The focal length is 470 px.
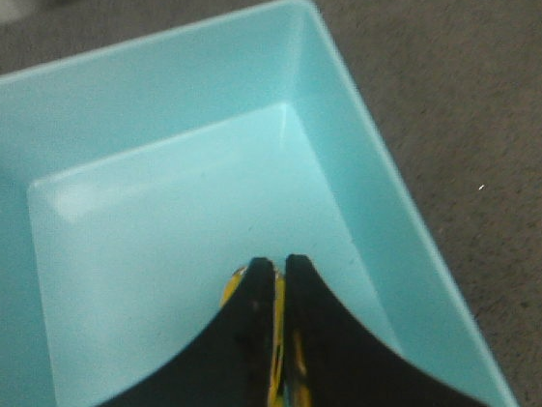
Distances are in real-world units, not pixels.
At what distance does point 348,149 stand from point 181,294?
0.153 m

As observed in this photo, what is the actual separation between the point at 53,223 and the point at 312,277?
12.09 inches

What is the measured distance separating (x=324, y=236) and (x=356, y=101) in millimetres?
115

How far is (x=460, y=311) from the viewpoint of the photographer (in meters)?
0.233

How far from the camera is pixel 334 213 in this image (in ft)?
1.192

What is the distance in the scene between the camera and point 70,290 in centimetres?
33.8

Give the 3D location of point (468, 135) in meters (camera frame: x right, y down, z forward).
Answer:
(0.166, -0.057, 0.398)

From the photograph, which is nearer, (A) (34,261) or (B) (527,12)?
(A) (34,261)

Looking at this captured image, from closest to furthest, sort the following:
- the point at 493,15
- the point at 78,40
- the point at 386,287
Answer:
the point at 386,287 → the point at 78,40 → the point at 493,15

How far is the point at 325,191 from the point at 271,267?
10.60 inches

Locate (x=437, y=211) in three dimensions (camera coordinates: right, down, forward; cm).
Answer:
(12.9, 0.6, 36.9)

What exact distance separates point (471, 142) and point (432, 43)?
11.0 centimetres

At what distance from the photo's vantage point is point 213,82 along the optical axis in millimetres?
332

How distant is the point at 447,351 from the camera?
0.256 metres

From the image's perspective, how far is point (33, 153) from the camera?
13.23 inches

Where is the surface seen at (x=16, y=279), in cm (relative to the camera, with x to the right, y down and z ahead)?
(-15.9, 4.7, 30.6)

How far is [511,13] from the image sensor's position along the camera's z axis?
45.7 centimetres

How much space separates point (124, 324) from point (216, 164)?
13.4 centimetres

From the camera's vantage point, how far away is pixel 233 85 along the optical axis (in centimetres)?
34.3

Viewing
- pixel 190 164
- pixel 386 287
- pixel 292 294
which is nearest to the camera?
pixel 292 294

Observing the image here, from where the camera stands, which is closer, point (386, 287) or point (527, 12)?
point (386, 287)

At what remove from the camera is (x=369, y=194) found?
0.296 meters

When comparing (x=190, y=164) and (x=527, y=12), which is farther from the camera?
(x=527, y=12)
